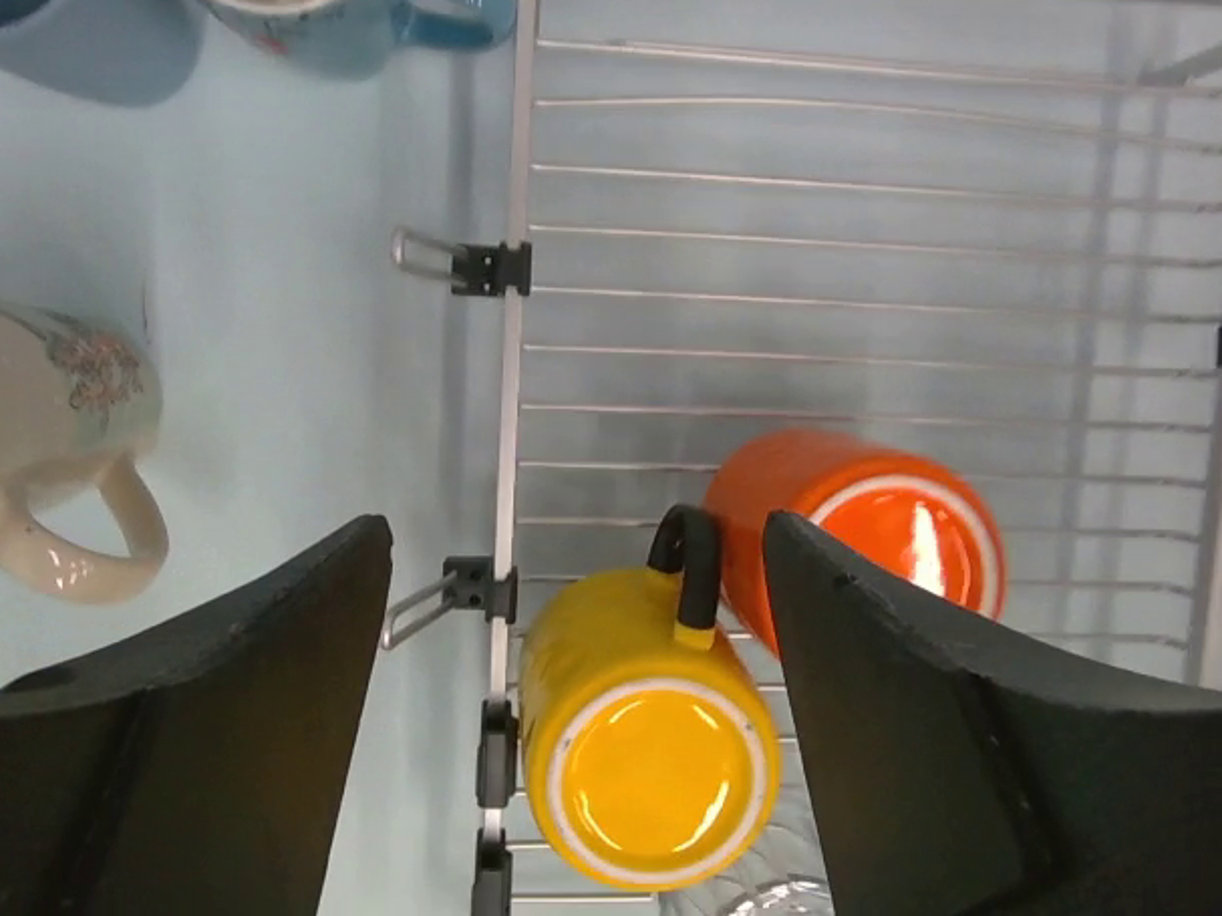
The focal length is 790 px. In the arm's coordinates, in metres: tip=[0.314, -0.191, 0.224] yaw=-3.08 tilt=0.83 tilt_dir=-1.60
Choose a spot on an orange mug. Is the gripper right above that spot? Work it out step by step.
Orange mug: pixel (892, 504)
Where the gripper would land: (538, 450)
Gap right in the image: about 0.107 m
Gap up in the image: about -0.009 m
Image right, in the arm's axes = (cos(yaw), sin(yaw)) = (cos(-3.08), sin(-3.08)) = (-0.998, -0.062)
Image up, in the arm's axes = (-sin(yaw), cos(yaw)) = (0.062, -0.998)
Move = gap right * image right + gap up * image up = 0.107 * (-0.998, -0.062) + (-0.009) * (0.062, -0.998) = (-0.107, 0.002) m
Target = tip + move = (0.314, -0.191) + (-0.107, 0.002) = (0.207, -0.189) m
Distance to move = sqrt((-0.107)^2 + 0.002^2) = 0.107 m
Lined up (within 0.02 m)? 0.107 >= 0.02, so no
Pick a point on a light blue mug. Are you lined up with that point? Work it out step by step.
Light blue mug: pixel (333, 11)
Where the gripper would land: (538, 450)
Gap right in the image: about -0.066 m
Gap up in the image: about 0.148 m
Image right, in the arm's axes = (cos(yaw), sin(yaw)) = (cos(-3.08), sin(-3.08)) = (-0.998, -0.062)
Image up, in the arm's axes = (-sin(yaw), cos(yaw)) = (0.062, -0.998)
Move = gap right * image right + gap up * image up = -0.066 * (-0.998, -0.062) + 0.148 * (0.062, -0.998) = (0.075, -0.144) m
Target = tip + move = (0.314, -0.191) + (0.075, -0.144) = (0.389, -0.335) m
Distance to move = sqrt(0.075^2 + (-0.144)^2) = 0.162 m
Lined up (within 0.02 m)? 0.162 >= 0.02, so no
